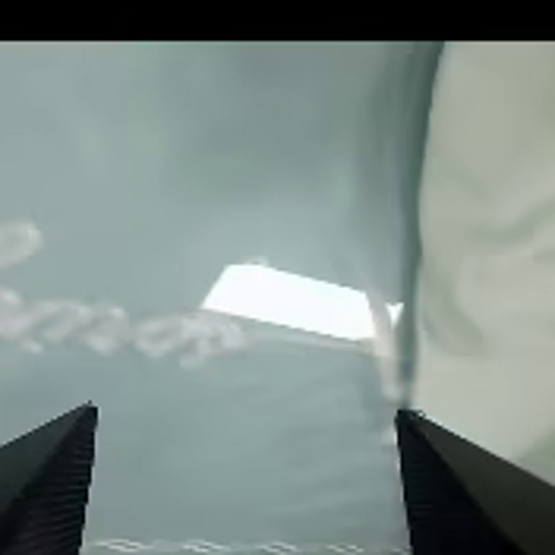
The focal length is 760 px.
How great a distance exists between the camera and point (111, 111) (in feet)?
0.657

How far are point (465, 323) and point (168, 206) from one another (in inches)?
4.86

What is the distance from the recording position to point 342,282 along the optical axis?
254mm

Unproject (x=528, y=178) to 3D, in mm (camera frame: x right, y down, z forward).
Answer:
(79, -31, 243)

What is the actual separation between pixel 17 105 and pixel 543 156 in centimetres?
15.5

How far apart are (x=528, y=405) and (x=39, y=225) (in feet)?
0.718

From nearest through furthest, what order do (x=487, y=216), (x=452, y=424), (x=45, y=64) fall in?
(x=45, y=64) < (x=487, y=216) < (x=452, y=424)

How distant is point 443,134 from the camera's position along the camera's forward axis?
0.741 feet

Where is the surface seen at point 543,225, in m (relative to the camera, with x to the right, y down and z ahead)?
(0.089, -0.017, 0.258)

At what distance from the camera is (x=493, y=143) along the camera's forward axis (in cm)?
23.1

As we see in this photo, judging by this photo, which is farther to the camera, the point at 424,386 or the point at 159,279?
the point at 424,386

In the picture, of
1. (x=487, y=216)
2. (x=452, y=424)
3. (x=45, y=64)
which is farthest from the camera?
(x=452, y=424)

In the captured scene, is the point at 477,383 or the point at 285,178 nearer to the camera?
the point at 285,178

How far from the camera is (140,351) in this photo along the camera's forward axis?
0.251 m

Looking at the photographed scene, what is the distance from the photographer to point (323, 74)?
20.8 centimetres

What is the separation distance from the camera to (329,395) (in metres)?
0.290

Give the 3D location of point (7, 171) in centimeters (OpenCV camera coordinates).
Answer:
(-7.2, -2.8, 20.3)

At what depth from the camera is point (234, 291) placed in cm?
24.6

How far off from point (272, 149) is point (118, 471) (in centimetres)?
14.4

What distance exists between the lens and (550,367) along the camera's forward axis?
311 mm

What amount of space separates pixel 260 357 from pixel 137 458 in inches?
2.56

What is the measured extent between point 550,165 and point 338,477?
160 millimetres
